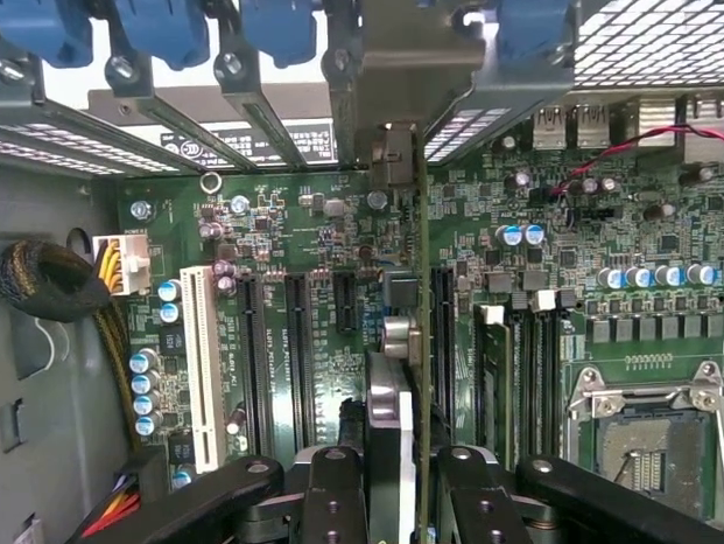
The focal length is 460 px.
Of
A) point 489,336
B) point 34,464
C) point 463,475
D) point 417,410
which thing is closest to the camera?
point 463,475

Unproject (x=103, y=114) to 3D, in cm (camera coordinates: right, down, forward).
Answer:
(-5.7, -3.5, 10.1)

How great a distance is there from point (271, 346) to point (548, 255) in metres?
0.13

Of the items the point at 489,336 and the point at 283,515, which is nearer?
the point at 283,515

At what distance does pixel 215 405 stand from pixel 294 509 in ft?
0.36

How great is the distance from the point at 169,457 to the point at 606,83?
22.6 centimetres

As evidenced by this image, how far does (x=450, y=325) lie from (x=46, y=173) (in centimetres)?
16.1

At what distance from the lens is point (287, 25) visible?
0.08 metres

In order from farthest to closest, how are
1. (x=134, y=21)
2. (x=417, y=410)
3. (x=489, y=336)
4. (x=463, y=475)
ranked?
(x=489, y=336), (x=417, y=410), (x=463, y=475), (x=134, y=21)

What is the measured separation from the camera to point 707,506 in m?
0.21

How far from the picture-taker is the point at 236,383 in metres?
0.20

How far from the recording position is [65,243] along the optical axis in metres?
0.17

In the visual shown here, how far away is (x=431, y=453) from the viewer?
11.1 cm

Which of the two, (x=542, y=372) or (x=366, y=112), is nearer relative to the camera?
(x=366, y=112)

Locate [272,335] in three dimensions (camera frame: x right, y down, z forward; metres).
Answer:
(-0.039, 0.028, 0.199)

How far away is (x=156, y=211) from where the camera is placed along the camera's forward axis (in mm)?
193

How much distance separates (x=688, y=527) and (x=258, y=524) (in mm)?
78

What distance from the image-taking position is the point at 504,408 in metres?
0.19

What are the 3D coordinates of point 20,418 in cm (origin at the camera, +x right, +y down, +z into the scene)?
(-10.7, 4.6, 14.3)

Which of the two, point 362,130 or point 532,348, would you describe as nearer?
point 362,130

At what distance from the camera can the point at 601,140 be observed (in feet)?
0.60

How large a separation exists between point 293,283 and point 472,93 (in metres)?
0.12

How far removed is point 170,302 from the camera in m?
0.19
